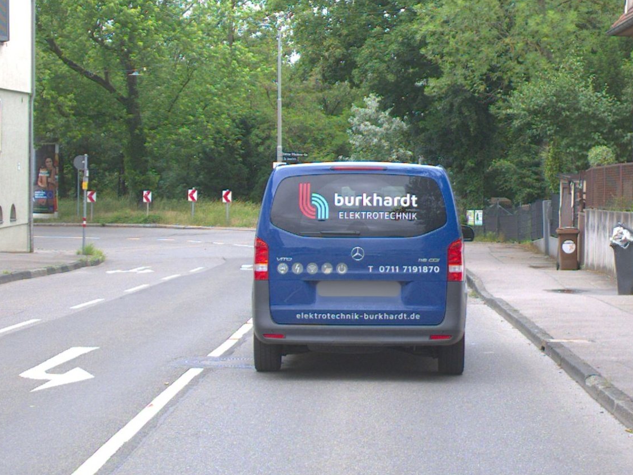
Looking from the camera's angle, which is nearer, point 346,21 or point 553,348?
point 553,348

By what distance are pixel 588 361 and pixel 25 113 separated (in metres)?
39.5

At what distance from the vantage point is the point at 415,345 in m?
16.0

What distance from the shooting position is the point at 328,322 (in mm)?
15970

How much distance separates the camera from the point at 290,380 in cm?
1655

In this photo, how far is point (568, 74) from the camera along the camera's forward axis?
1876 inches

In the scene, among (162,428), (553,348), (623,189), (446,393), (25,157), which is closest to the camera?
(162,428)

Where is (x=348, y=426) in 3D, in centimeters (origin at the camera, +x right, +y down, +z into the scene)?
(22, 130, 1338)

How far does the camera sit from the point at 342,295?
15749 mm

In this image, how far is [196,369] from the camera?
17659 mm

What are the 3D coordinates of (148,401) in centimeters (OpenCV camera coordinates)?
(-128, 125, 1478)

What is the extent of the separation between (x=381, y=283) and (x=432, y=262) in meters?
0.45

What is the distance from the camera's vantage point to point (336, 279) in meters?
15.9

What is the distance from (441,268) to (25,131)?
4066cm

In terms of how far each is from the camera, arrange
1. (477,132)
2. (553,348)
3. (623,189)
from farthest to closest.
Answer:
(477,132) → (623,189) → (553,348)

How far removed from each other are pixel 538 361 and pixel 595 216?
25.3m

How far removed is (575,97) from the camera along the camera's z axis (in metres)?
46.0

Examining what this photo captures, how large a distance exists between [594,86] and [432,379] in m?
29.8

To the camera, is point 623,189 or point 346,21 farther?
point 346,21

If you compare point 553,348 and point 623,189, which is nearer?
point 553,348

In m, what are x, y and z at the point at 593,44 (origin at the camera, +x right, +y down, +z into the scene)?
(7.08, -4.92, 49.38)

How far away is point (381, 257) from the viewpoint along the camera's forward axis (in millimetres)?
15885

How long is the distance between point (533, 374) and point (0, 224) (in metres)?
36.3
